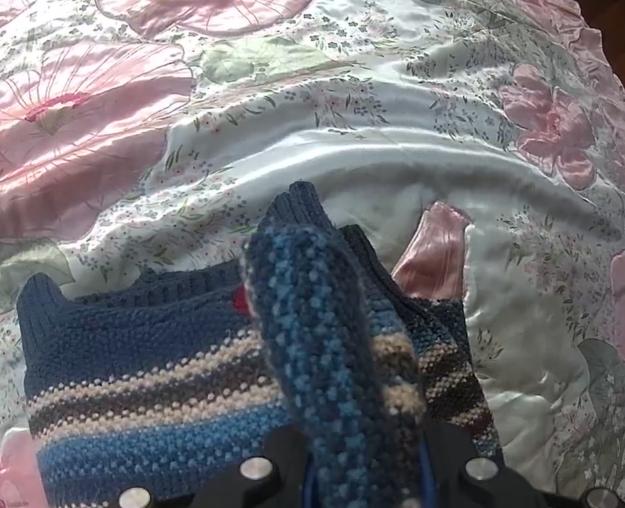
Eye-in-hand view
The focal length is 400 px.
Prompt: what is distance of the surface at x=588, y=281 to the camera
A) 47 centimeters B) 31 centimeters C) 73 centimeters D) 20 centimeters
Response: B

Prompt: what is distance of the surface at x=468, y=371 to the camera
A) 10 centimeters B) 6 centimeters C) 24 centimeters D) 15 centimeters
Response: C

Prompt: what is distance of the surface at x=182, y=77 to the camera
A) 3 centimeters B) 28 centimeters C) 6 centimeters D) 13 centimeters
Response: B

Prompt: what is distance of the surface at x=252, y=472 to the camera
A) 8 centimeters B) 2 centimeters C) 4 centimeters D) 1 centimeter
Response: A

Prompt: what is distance of the surface at x=84, y=364 to the camera
A) 33 centimeters B) 15 centimeters
Response: B

Prompt: what is distance of the surface at x=87, y=264 to the camera
A) 46 centimeters B) 23 centimeters
Response: B

Prompt: How far from the surface at x=84, y=364 is the surface at x=87, y=264?
A) 22 centimeters B) 108 centimeters C) 10 centimeters D) 49 centimeters
Response: C

Prompt: Please tell me the depth of the surface at x=334, y=132 as seen from the camera.
A) 19 centimeters B) 28 centimeters
Response: B

